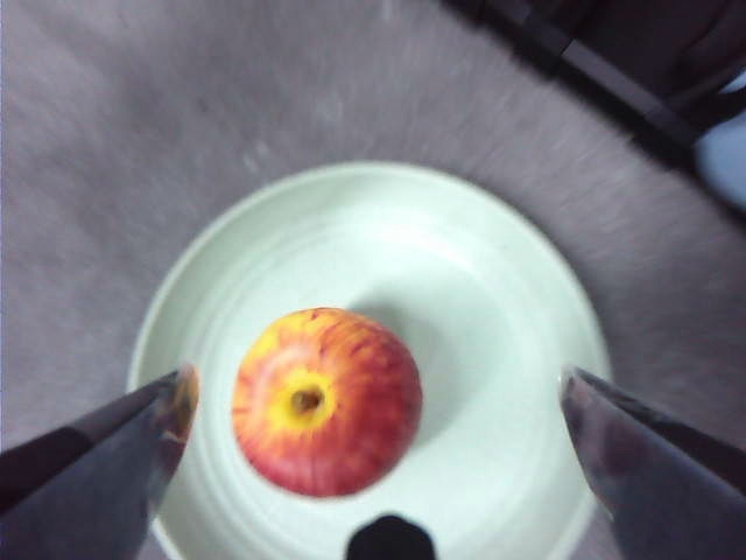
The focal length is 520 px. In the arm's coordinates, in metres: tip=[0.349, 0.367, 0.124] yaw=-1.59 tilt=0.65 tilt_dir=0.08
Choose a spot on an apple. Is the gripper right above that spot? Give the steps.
Apple: pixel (328, 400)
Going straight down, the gripper lands at: (388, 390)
Gap right in the picture ≈ -0.019 m
Gap up in the picture ≈ -0.004 m
Picture right, in the arm's axes = (cos(yaw), sin(yaw)) = (cos(-1.59), sin(-1.59)) = (-0.019, -1.000)
Picture up, in the arm's axes = (-sin(yaw), cos(yaw)) = (1.000, -0.019)
Move = gap right × picture right + gap up × picture up = -0.019 × (-0.019, -1.000) + (-0.004) × (1.000, -0.019) = (-0.004, 0.019) m
Goal = tip + move = (0.349, 0.367) + (-0.004, 0.019) = (0.345, 0.386) m
Distance to move = √((-0.004)² + 0.019²) = 0.019 m
Lined up (within 0.02 m)? 0.019 < 0.02, so yes
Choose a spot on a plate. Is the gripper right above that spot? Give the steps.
Plate: pixel (490, 293)
Going straight down, the gripper lands at: (388, 390)
Gap right in the picture ≈ 0.043 m
Gap up in the picture ≈ 0.048 m
Picture right, in the arm's axes = (cos(yaw), sin(yaw)) = (cos(-1.59), sin(-1.59)) = (-0.019, -1.000)
Picture up, in the arm's axes = (-sin(yaw), cos(yaw)) = (1.000, -0.019)
Move = gap right × picture right + gap up × picture up = 0.043 × (-0.019, -1.000) + 0.048 × (1.000, -0.019) = (0.047, -0.044) m
Goal = tip + move = (0.349, 0.367) + (0.047, -0.044) = (0.396, 0.323) m
Distance to move = √(0.047² + (-0.044)²) = 0.064 m
Lined up (within 0.02 m)? 0.064 ≥ 0.02, so no
